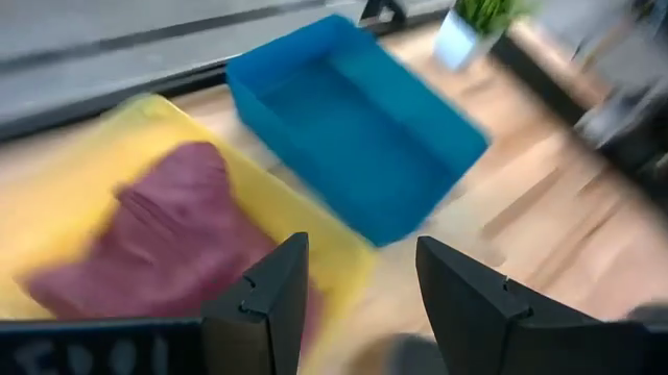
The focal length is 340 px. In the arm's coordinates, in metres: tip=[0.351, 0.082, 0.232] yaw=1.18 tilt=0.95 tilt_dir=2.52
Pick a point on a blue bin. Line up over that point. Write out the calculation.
Blue bin: pixel (377, 144)
Spot straight below the gripper: (271, 345)
Offset right in the picture ~ 0.107 m
Offset up in the picture ~ 0.239 m
Picture right, in the arm's axes = (cos(yaw), sin(yaw)) = (cos(1.18), sin(1.18)) = (0.381, 0.925)
Picture up, in the arm's axes = (-sin(yaw), cos(yaw)) = (-0.925, 0.381)
Move = offset right * picture right + offset up * picture up = 0.107 * (0.381, 0.925) + 0.239 * (-0.925, 0.381) = (-0.180, 0.190) m
New position = tip + move = (0.351, 0.082) + (-0.180, 0.190) = (0.171, 0.272) m
Distance to move = sqrt((-0.180)**2 + 0.190**2) = 0.262 m
Lined up before moving (within 0.02 m)? 0.262 >= 0.02, so no
